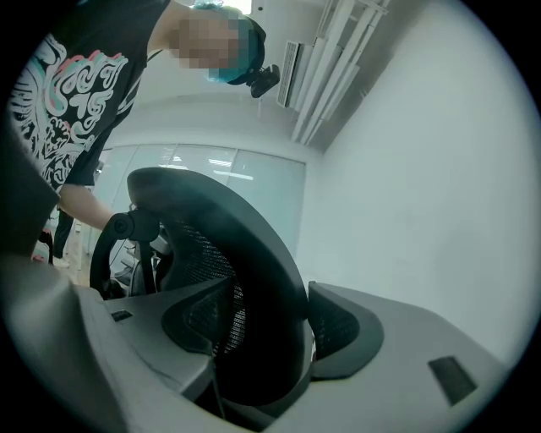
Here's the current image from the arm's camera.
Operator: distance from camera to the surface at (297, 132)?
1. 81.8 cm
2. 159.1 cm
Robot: 2.
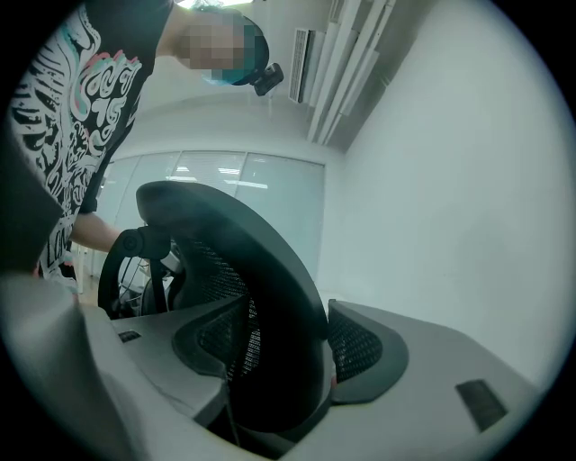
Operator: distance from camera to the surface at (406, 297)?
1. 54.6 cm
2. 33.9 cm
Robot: 1.
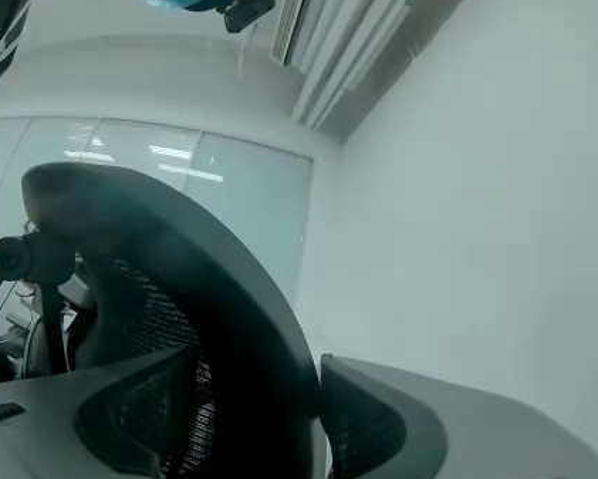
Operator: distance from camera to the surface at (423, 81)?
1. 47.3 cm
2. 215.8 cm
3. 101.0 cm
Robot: 3.
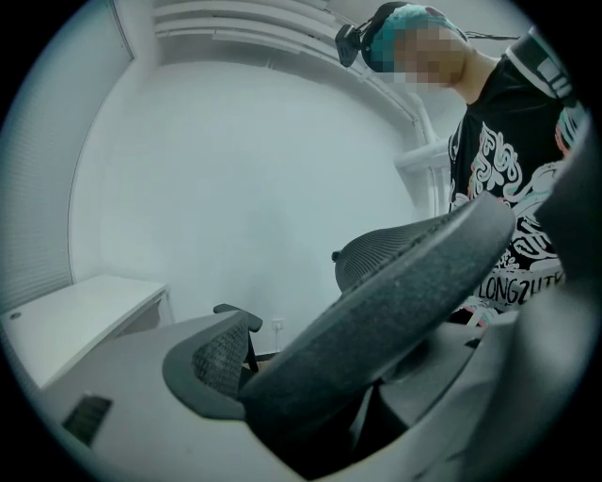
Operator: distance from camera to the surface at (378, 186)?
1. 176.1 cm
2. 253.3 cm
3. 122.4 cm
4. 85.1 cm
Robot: 3.
